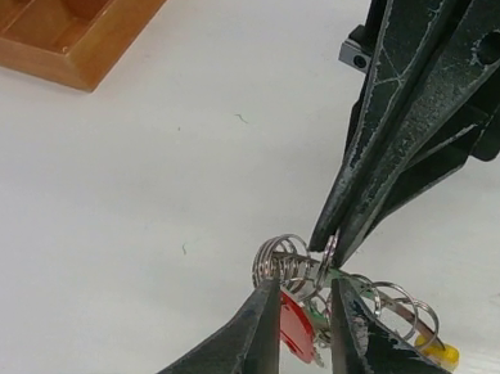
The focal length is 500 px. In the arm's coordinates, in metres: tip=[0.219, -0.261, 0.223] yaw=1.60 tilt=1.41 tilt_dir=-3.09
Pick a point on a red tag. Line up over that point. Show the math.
Red tag: at (296, 327)
Where the gripper would land: (314, 316)
Error right in the image: about -0.006 m
Error up in the image: about -0.003 m
Image right, in the arm's axes = (cos(yaw), sin(yaw)) = (cos(1.60), sin(1.60)) = (-0.029, 1.000)
Image up, in the arm's axes = (-sin(yaw), cos(yaw)) = (-1.000, -0.029)
Move = error right * image right + error up * image up = -0.006 * (-0.029, 1.000) + (-0.003) * (-1.000, -0.029) = (0.003, -0.006) m
Goal = tip + move = (0.219, -0.261) + (0.003, -0.006) = (0.222, -0.267) m
Distance to move = sqrt(0.003^2 + (-0.006)^2) = 0.007 m
Lined up to begin with (within 0.02 m)? 0.007 < 0.02, so yes
